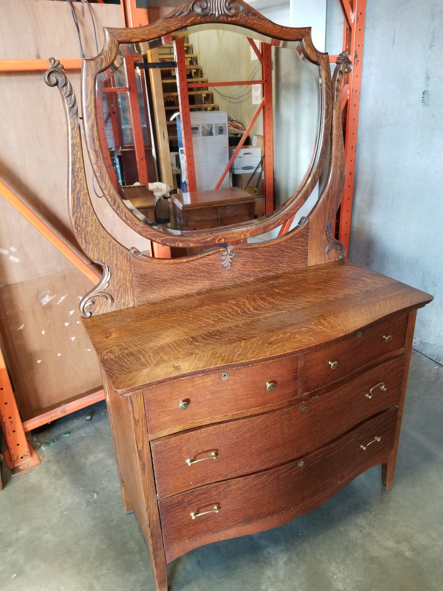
Please, the length of the dresser top, in feet? Use a full sentence. Answer: At full length, the dresser top measures close to 3.4 ft.
Quick check: width of the oval beveled mirror located at (211, 132), in feet? Use a full sentence. Answer: In reality, the oval beveled mirror located at (211, 132) is 2.4 ft wide.
Can you see whether the dresser leg located at (392, 455) or the drawer front located at (273, 434) is farther from the camera? Use a full sentence. Answer: Of the dresser leg located at (392, 455) and the drawer front located at (273, 434), the camera is farther from the dresser leg.
In the real world, how long is the carved scroll ornament located at (61, 82), in feet? Use a full sentence. Answer: The physical length of the carved scroll ornament located at (61, 82) comes to roughly 0.6 ft.
0.4 ft of clearance, enough for the carved scroll ornament located at (61, 82)? Write 1 for yes and 0 for no. Answer: 1
How long is the bottom drawer located at (273, 490) physically, in feet? Use a full sentence. Answer: Lengthwise, the bottom drawer located at (273, 490) comes in at around 2.7 ft.
